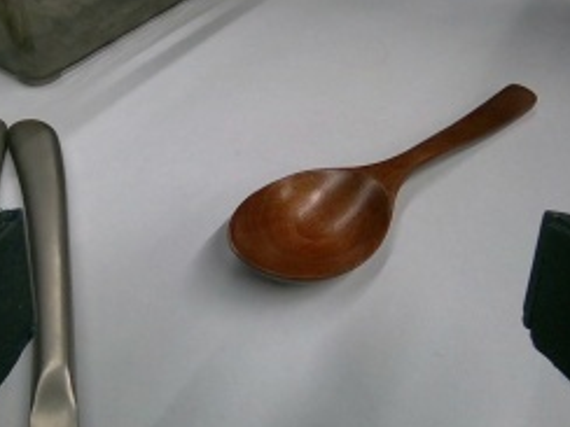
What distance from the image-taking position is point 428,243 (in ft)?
0.625

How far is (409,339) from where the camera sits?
6.42 inches

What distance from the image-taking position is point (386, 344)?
161mm

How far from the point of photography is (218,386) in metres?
0.142

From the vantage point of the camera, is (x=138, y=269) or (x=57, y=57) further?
(x=57, y=57)

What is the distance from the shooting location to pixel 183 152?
0.200 metres

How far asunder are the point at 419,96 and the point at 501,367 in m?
0.136

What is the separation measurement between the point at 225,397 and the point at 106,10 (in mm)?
178

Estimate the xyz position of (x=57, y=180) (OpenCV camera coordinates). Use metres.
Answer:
(-0.082, -0.012, 0.175)

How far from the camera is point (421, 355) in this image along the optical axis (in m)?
0.160

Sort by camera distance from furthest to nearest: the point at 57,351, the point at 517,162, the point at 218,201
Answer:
1. the point at 517,162
2. the point at 218,201
3. the point at 57,351

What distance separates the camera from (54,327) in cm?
14.1

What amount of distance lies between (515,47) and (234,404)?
260 millimetres

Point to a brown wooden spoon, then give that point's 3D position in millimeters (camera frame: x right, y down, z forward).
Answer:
(323, 218), at (13, 1, 175)

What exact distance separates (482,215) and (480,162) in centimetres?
3.3

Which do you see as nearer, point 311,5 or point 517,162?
point 517,162

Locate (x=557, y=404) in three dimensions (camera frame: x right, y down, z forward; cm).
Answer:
(7.9, 5.6, 15.8)

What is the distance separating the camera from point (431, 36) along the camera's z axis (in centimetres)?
29.4
